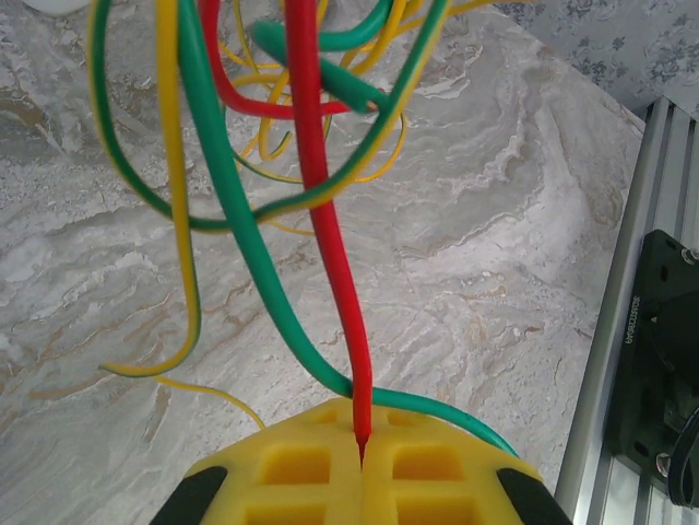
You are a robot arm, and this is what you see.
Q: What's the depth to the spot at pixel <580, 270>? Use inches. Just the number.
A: 12
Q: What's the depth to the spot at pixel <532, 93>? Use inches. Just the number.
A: 15
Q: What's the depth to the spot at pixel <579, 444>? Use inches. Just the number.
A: 10
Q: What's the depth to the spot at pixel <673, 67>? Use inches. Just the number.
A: 18
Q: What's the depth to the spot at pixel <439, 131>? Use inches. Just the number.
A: 13
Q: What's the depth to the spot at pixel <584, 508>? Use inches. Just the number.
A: 9
